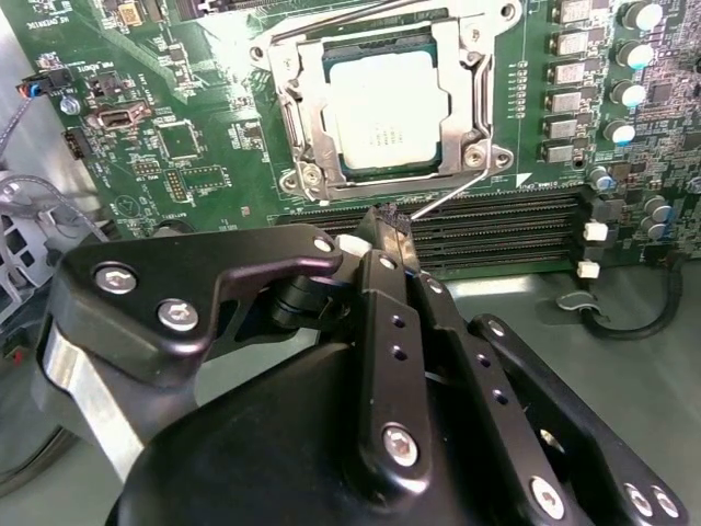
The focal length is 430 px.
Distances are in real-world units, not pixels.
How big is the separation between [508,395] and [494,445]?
17mm

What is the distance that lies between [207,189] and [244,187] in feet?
0.06

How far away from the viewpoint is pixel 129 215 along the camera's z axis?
0.714 ft

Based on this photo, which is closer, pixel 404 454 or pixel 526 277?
pixel 404 454

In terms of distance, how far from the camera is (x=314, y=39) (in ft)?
0.52

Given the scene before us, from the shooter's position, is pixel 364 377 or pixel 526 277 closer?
pixel 364 377

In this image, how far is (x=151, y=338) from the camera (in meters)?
0.07

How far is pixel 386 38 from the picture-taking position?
15.9 cm

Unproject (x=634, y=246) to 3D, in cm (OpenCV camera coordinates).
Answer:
(13.6, -0.7, 20.4)

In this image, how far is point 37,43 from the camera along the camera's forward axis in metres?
0.17

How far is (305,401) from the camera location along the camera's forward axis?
72mm

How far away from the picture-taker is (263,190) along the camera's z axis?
203mm

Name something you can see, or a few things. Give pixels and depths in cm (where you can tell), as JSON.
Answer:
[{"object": "thin wire locking lever", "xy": [448, 197]}, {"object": "cpu cover", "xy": [311, 126], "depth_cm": 17.6}, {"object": "motherboard", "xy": [197, 166], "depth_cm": 19.9}]

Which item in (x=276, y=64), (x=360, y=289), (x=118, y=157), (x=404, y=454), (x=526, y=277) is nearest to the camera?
(x=404, y=454)

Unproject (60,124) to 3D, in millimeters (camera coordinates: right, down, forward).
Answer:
(-139, -66, 207)

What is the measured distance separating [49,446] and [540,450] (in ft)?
0.62

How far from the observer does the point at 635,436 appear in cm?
15.0

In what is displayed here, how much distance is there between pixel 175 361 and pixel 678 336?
0.646 ft
